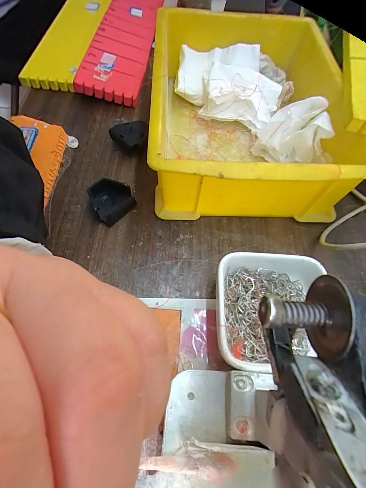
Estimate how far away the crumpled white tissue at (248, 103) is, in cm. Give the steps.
Edges: (179, 53), (326, 157)
True span ~ 20.6 cm
Apparent span = sqrt((326 - 179)**2 + (157 - 53)**2) = 180 px
Focal length ~ 260 px
Depth = focal length * true span / apparent span = 260 * 20.6 / 180 = 29.8 cm
